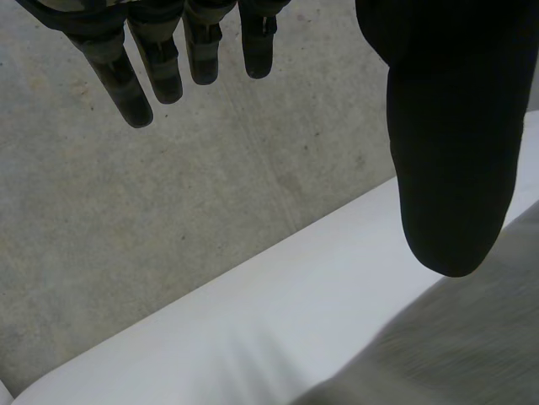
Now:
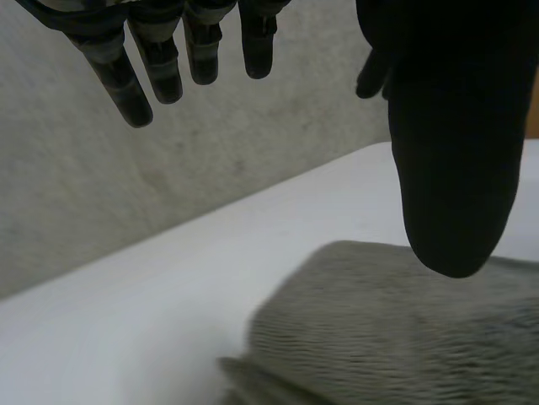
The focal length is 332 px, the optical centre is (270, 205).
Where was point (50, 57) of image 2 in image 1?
[199, 88]
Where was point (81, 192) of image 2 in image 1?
[230, 199]
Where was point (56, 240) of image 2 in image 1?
[215, 243]
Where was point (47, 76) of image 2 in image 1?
[198, 103]
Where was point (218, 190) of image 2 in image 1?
[343, 186]
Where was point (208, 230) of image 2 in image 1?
[346, 222]
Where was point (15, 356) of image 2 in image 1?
[219, 332]
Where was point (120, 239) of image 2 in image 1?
[265, 239]
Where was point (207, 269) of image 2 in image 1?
[365, 250]
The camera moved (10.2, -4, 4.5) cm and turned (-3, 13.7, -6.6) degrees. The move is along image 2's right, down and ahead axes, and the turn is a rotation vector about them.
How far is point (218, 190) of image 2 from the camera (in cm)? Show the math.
Same point in image 1: (343, 186)
Lens distortion: small
With the camera's turn undone = (343, 186) rotated by (3, -13.7, 6.6) degrees = (265, 173)
Disparity in x = 265 - 218 = 47 px
Pixels from centre = 265 - 270 = -5 px
Depth = (focal length × move right - pixels from centre × move ahead) / disparity = (332 × 10.2 - (-5) × 4.5) / 47 = (3386.4 - (-22.5)) / 47 = 3408.9 / 47 = 72.5 cm
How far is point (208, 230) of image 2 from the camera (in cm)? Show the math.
Same point in image 1: (346, 222)
Lens distortion: small
With the camera's turn undone = (346, 222) rotated by (3, -13.7, 6.6) degrees = (264, 208)
Disparity in x = 264 - 208 = 56 px
Pixels from centre = 264 - 270 = -6 px
Depth = (focal length × move right - pixels from centre × move ahead) / disparity = (332 × 10.2 - (-6) × 4.5) / 56 = (3386.4 - (-27)) / 56 = 3413.4 / 56 = 61.0 cm
